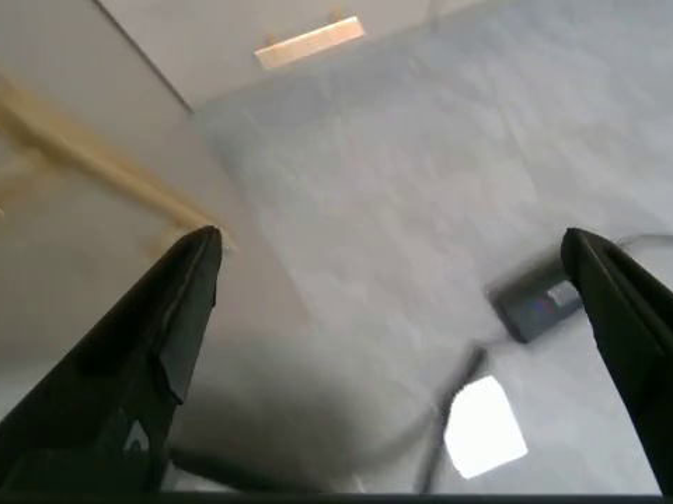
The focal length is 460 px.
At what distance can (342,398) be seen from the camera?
78.1 cm

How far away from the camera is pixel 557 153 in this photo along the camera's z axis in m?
0.808

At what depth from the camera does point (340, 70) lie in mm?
872

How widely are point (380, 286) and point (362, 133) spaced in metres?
0.285

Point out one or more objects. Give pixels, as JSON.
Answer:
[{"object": "handle", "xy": [83, 158]}]

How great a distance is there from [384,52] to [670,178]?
570 mm

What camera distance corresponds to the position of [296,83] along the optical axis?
0.876 meters

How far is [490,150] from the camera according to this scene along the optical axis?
0.822m

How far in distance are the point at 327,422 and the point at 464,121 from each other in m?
0.590

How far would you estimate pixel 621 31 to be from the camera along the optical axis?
2.747ft

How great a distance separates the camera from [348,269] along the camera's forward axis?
81.2cm

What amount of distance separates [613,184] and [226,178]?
699mm

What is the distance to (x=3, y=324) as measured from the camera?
2.805 feet

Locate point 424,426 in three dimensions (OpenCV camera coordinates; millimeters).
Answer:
(147, 292, 763)

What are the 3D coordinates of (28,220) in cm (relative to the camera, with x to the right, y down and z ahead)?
(-56.8, -5.9, 87.5)
